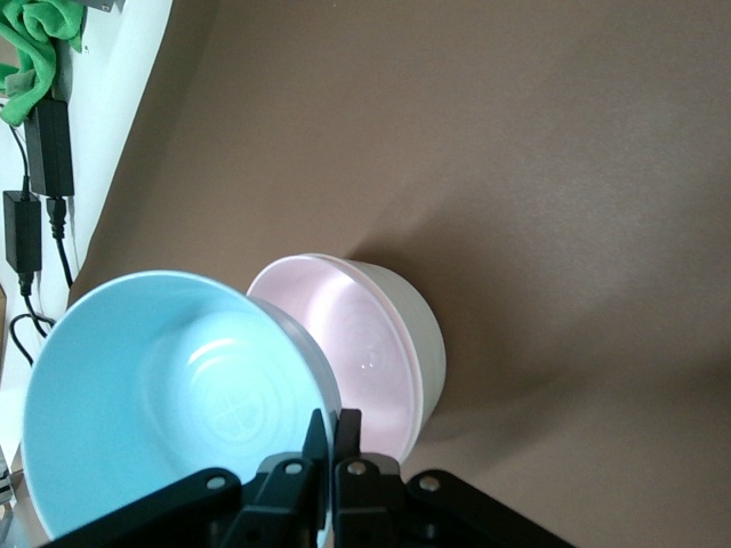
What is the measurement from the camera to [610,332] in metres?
0.191

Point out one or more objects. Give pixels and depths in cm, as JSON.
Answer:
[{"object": "white bowl", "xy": [422, 331], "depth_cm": 21.2}, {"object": "blue bowl", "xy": [171, 388], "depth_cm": 19.8}, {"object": "pink bowl", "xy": [347, 331], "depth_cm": 26.5}]

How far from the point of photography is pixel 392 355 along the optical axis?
9.80 inches

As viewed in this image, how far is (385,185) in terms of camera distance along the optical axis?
0.251 m

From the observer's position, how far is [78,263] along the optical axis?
21.17 inches

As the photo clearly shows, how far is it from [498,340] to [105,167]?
0.443 m

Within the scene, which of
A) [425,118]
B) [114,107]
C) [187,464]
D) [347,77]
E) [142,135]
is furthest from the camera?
[114,107]

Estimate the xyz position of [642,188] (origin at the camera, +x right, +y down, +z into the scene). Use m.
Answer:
(0.110, -0.035, 0.176)

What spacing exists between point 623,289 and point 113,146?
470 millimetres

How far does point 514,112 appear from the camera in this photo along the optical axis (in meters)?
0.202

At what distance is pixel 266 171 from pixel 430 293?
0.149m

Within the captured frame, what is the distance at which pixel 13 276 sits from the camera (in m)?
0.690

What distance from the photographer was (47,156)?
0.500 metres

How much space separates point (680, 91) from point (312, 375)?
0.170 meters

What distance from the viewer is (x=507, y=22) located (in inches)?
7.80

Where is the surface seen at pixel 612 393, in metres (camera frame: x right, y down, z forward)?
(0.108, 0.052, 0.193)

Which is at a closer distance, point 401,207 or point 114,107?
point 401,207

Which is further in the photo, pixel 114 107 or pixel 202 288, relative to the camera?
pixel 114 107
